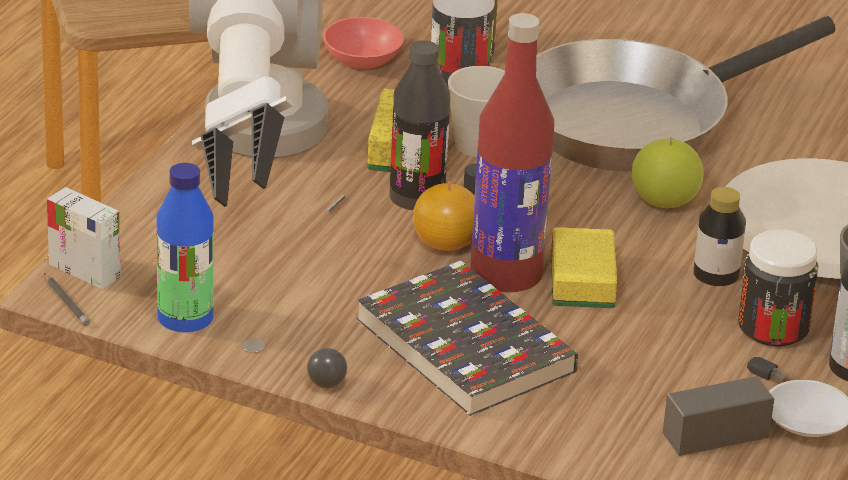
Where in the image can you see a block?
(718, 415)

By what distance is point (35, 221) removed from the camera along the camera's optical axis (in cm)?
442.7

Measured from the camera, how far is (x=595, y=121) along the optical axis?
10.701 ft

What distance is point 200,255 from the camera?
2851mm

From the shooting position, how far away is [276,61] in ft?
10.27

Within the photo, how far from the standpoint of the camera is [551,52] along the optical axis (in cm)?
331.1

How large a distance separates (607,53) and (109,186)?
138.3 centimetres

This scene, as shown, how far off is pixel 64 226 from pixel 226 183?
0.17 m

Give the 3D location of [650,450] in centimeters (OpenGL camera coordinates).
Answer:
(21.8, -20.2, -276.8)

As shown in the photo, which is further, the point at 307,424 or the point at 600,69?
the point at 600,69

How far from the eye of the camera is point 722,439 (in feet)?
9.09

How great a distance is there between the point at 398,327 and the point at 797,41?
711 mm

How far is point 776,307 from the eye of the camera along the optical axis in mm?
2886

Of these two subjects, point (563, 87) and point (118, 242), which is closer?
point (118, 242)

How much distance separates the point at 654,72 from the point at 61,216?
30.18 inches

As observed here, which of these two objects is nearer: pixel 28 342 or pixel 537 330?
pixel 537 330

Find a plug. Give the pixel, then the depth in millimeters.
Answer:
(767, 370), 2865 millimeters

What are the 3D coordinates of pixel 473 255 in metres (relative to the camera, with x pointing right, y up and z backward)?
(0.051, -0.016, -2.985)

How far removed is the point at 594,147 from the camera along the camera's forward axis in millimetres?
3149
